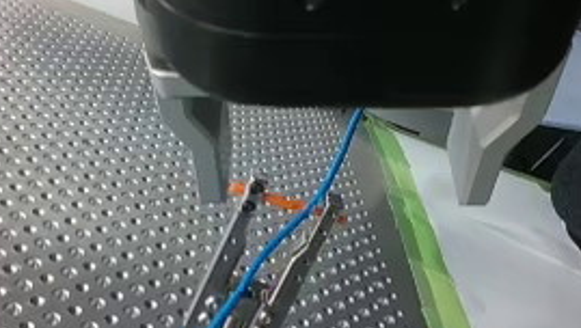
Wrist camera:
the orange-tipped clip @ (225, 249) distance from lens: 0.213 meters
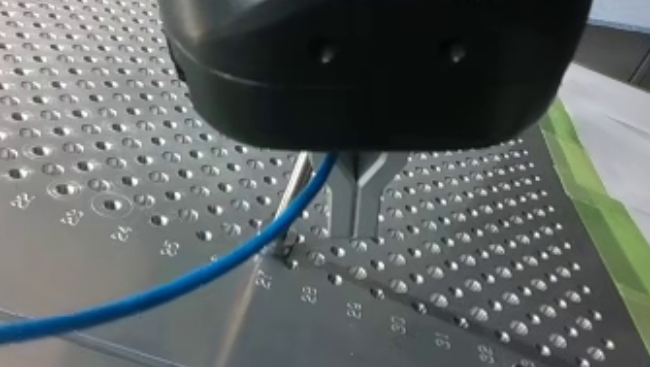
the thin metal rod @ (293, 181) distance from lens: 0.242 meters
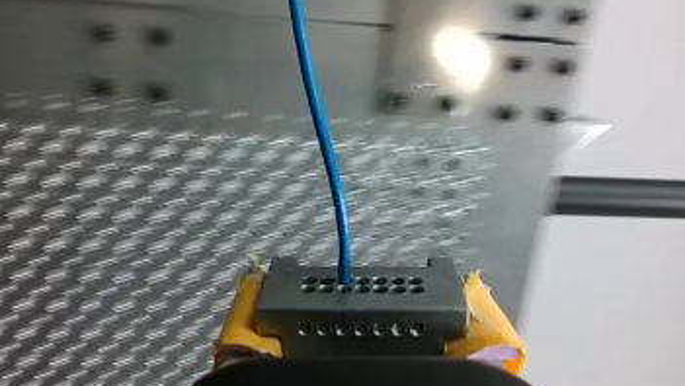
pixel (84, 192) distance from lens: 0.356 meters
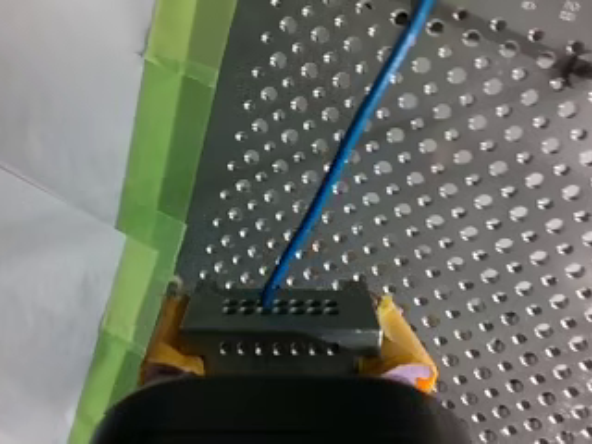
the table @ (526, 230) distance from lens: 0.321 meters
